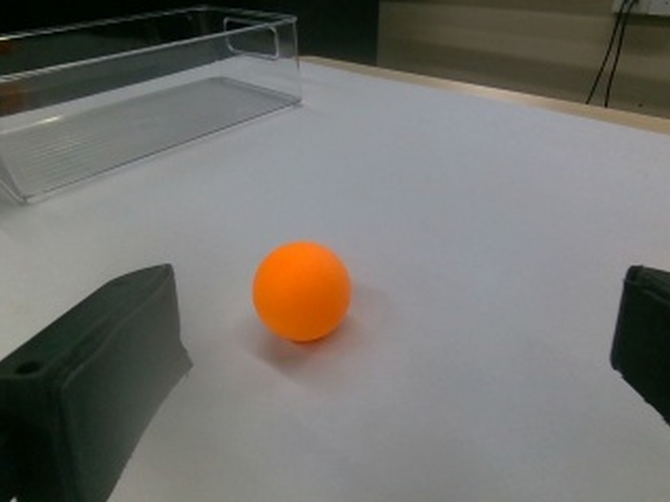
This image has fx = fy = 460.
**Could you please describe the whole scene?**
A bright orange ball rests on a pale, flat surface between two dark gripper fingers at the left and right edges of the view. A clear, rectangular plastic bin sits behind it to the upper left. Beyond the surface's light brown edge, there is a beige background with dark cables at the upper right.

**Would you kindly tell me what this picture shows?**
It shows an orange ball on a pale surface between the dark fingers of a gripper, with a clear plastic bin in the upper left.

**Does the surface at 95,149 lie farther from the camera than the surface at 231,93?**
nope

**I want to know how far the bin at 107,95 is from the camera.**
31.1 cm

